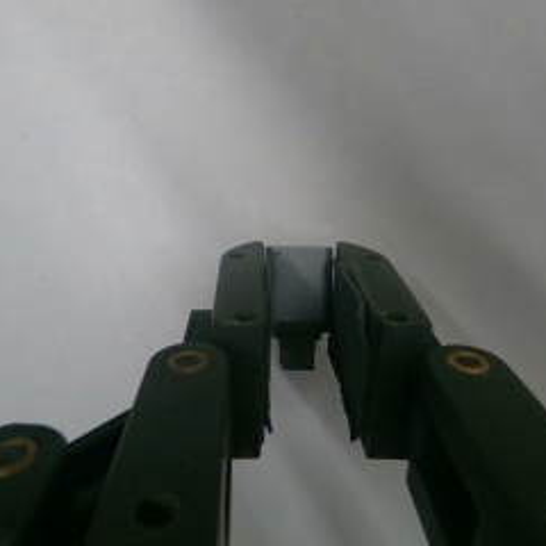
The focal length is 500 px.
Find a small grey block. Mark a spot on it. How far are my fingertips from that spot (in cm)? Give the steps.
Where the fingertips would meet: pixel (299, 301), depth: about 11.2 cm
Small grey block: pixel (303, 283), depth: about 10.0 cm
Forward = object depth - fingertip depth = 10.0 - 11.2 = -1.2 cm
Right of the fingertips: about 0.0 cm
Down from the fingertips: about -0.4 cm
Total distance = sqrt(forward^2 + right^2 + down^2) = sqrt((-1.2)^2 + 0.0^2 + (-0.4)^2) = 1.3 cm
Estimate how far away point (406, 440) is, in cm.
7.9
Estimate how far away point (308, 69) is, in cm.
13.6
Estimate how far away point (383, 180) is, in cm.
13.0
